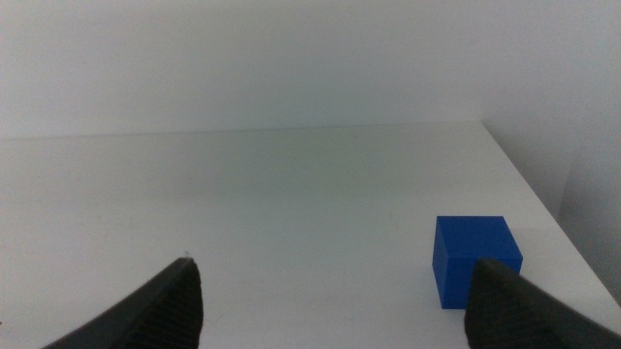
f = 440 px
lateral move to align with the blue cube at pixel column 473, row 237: right 4.5 in
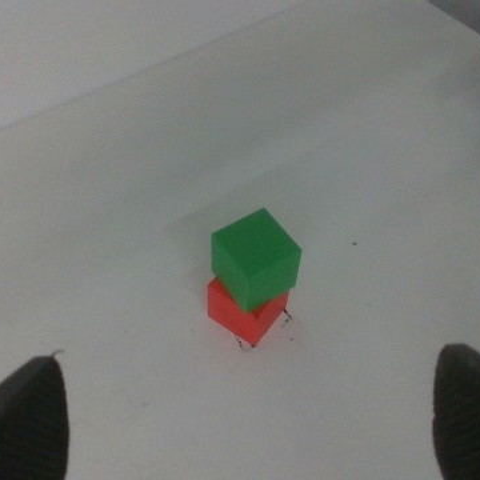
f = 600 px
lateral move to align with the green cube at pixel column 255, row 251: right 0.6 in
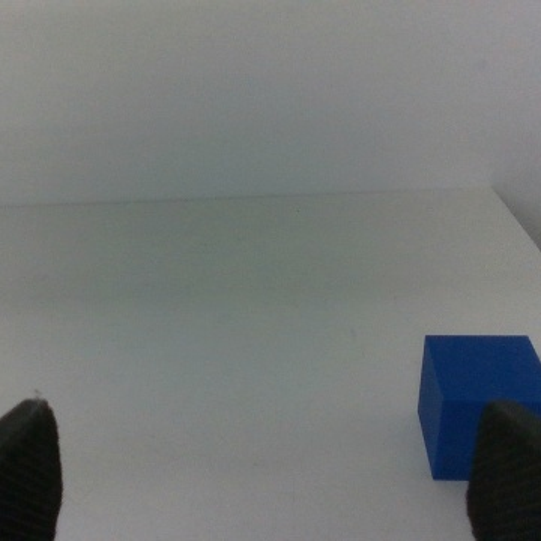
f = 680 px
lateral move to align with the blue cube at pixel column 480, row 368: right 4.5 in
